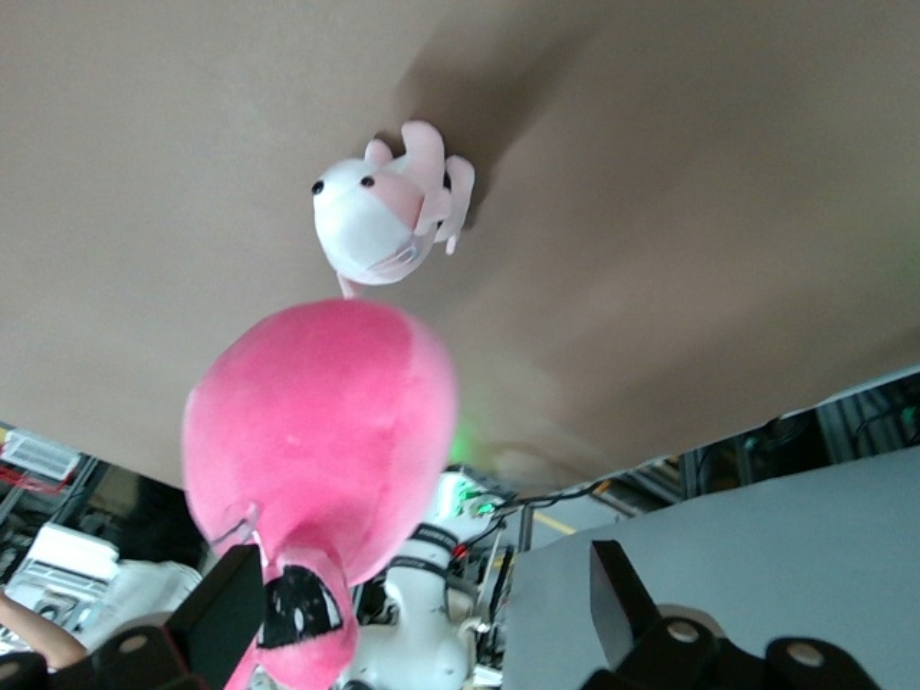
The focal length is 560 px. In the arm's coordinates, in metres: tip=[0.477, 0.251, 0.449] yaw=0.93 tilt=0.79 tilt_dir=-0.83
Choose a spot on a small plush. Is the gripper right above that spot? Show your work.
Small plush: pixel (384, 207)
Where the gripper would land: above the image
Offset right in the image ≈ -0.111 m
Offset up in the image ≈ -0.123 m
Image right, in the arm's axes = (cos(yaw), sin(yaw)) = (cos(0.93), sin(0.93)) = (0.598, 0.802)
Image up, in the arm's axes = (-sin(yaw), cos(yaw)) = (-0.802, 0.598)
Move = offset right × image right + offset up × image up = -0.111 × (0.598, 0.802) + (-0.123) × (-0.802, 0.598) = (0.032, -0.163) m
Goal = tip + move = (0.477, 0.251) + (0.032, -0.163) = (0.509, 0.088) m
Length of the move = √(0.032² + (-0.163)²) = 0.166 m
Lined up (within 0.02 m)? 0.166 ≥ 0.02, so no
